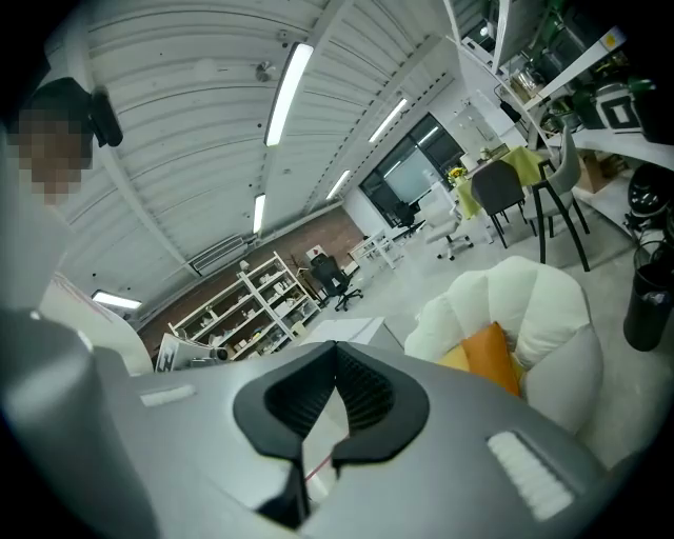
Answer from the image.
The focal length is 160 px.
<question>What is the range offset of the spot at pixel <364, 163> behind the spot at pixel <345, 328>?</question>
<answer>3.54 m</answer>
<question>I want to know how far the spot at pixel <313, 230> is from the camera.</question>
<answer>5.03 m</answer>
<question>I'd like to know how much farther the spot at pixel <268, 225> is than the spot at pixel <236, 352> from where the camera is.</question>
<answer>1.48 m</answer>
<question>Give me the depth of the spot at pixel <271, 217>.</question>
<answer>4.09 m</answer>
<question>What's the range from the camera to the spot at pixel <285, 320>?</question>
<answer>3.64 m</answer>
